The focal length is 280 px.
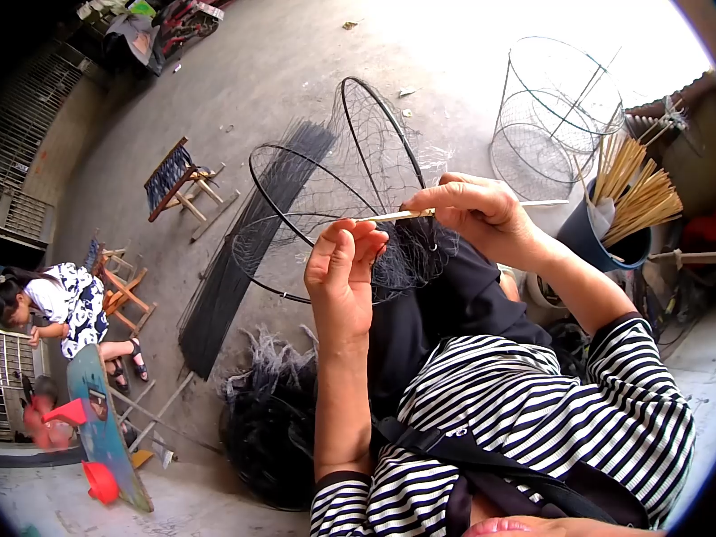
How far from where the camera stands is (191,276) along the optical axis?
105.5 cm

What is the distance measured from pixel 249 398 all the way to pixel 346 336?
2.022 ft

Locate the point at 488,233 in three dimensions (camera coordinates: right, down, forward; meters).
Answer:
(0.110, -0.029, 0.212)

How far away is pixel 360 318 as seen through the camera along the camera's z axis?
0.29 meters

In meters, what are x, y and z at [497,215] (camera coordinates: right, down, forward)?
(0.112, -0.042, 0.198)

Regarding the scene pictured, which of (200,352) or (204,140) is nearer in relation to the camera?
(200,352)

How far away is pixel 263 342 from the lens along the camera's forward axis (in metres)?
0.87

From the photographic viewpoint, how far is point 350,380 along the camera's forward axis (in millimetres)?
296

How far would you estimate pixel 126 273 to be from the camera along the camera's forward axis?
1179mm

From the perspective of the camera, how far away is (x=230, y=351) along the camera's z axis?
93.6cm

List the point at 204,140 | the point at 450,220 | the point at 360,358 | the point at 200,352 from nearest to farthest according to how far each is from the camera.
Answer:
the point at 450,220, the point at 360,358, the point at 200,352, the point at 204,140

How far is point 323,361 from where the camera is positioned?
28.8 centimetres

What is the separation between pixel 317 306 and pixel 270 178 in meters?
0.91

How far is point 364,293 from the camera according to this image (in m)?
0.30

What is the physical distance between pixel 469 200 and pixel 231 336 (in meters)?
0.98

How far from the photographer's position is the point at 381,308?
1.571ft

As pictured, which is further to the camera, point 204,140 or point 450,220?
point 204,140

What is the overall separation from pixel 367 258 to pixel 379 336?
0.702ft

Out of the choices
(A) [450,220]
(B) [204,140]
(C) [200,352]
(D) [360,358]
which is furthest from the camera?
(B) [204,140]

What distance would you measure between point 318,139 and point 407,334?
2.970ft

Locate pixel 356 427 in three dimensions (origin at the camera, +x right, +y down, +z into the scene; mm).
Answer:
(1, 201, 308)

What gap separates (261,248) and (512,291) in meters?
0.83
